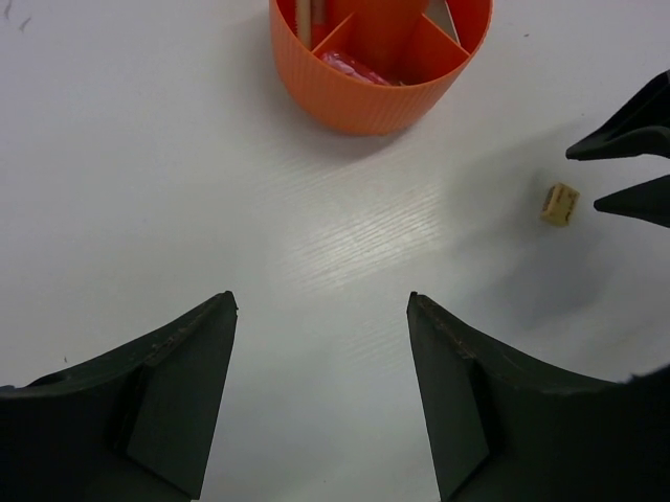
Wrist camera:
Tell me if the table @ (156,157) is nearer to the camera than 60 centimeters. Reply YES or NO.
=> YES
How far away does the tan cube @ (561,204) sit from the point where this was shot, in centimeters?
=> roughly 35.1 centimeters
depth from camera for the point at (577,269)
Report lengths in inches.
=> roughly 14.0 inches
